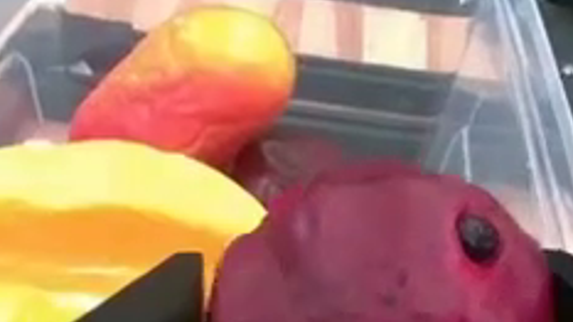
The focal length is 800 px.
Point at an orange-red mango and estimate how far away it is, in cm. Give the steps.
Pixel: (188, 84)
Edges: (116, 65), (290, 98)
Size in the image = √((290 − 116)² + (98 − 65)²) = 177 px
True size ≈ 6.2 cm
Depth = focal length × true size / size in the image = 800 × 6.2 / 177 = 28.0 cm
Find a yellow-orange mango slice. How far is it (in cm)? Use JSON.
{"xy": [55, 249], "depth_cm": 19.6}
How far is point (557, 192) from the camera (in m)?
0.19
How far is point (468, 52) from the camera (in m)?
0.29
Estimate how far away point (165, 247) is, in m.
0.20
